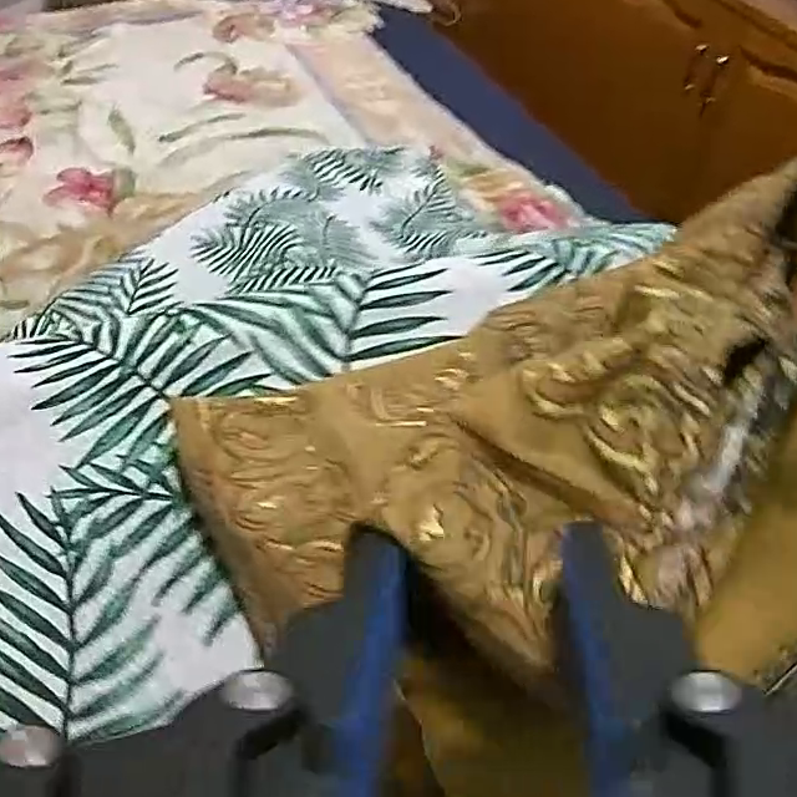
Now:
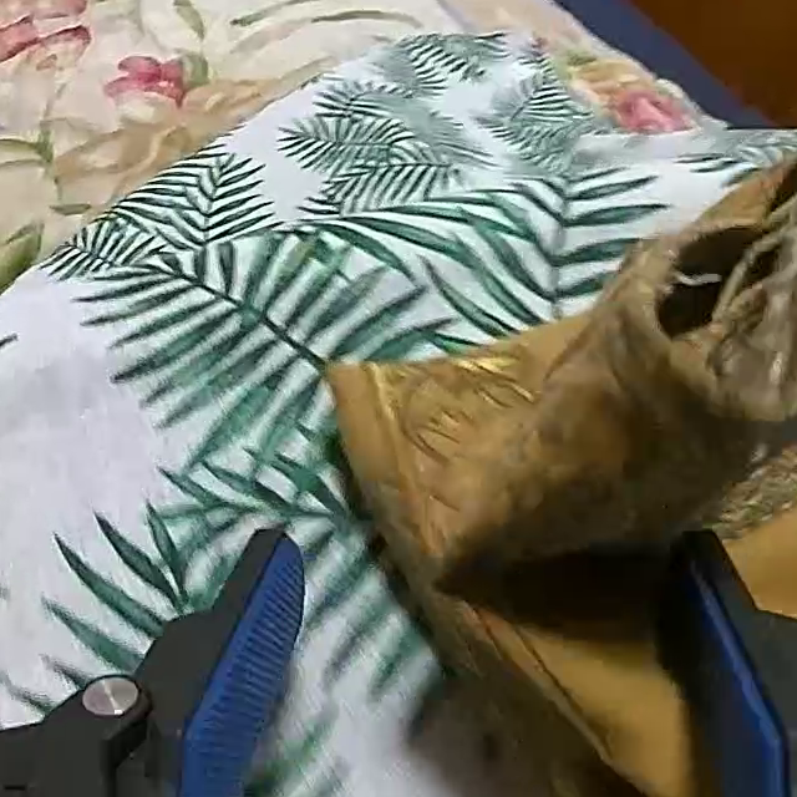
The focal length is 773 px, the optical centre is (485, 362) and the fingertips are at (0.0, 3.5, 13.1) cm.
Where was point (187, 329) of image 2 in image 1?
[84, 376]
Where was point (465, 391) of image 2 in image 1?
[260, 417]
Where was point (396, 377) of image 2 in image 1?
[213, 407]
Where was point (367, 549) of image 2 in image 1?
[191, 519]
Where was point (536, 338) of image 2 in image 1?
[322, 385]
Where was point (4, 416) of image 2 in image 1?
out of view
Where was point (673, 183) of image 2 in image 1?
[460, 274]
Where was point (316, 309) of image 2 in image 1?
[172, 366]
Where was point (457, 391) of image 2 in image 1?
[255, 417]
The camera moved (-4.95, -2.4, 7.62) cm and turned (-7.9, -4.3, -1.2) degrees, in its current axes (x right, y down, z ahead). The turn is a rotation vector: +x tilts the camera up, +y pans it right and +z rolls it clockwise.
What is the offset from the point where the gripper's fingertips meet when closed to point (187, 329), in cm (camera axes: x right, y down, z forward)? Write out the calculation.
In image 1: (84, 376)
Lens distortion: large, but it has little effect on this depth
With the camera's turn undone = (84, 376) rotated by (7.9, 4.3, 1.2) degrees = (153, 263)
Parallax in y = 263 − 329 = -66 px
Pixels from centre = 263 − 362 = -99 px
Depth = (focal length × move down − pixels from centre × move ahead) ÷ parallax = (773 × (-2.4) − (-99) × 7.62) ÷ (-66) = (-1855.2 − (-754.38)) ÷ (-66) = -1100.82 ÷ (-66) = 16.7 cm
Right of the camera ≈ -6.8 cm
Down from the camera ≈ -0.8 cm
From the fingertips = (right, down, depth) − fingertips = (-6.8, -0.8, 16.7) − (0.0, 3.5, 13.1) = (-6.8, -4.3, 3.6) cm
Is that point where the fingertips would close? no
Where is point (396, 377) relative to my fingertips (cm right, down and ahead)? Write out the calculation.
In image 1: (213, 407)
Lens distortion: too large to triangulate
Depth ≈ 16.1 cm
Right of the camera = (x − centre x) × depth ÷ focal length = (396 − 485) × 16.1 ÷ 773 = -1.9 cm
Down from the camera = (y − centre y) × depth ÷ focal length = (377 − 362) × 16.1 ÷ 773 = 0.3 cm
From the fingertips = (right, down, depth) − fingertips = (-1.9, 0.3, 16.1) − (0.0, 3.5, 13.1) = (-1.9, -3.2, 3.0) cm
Is that point where the fingertips would close? no
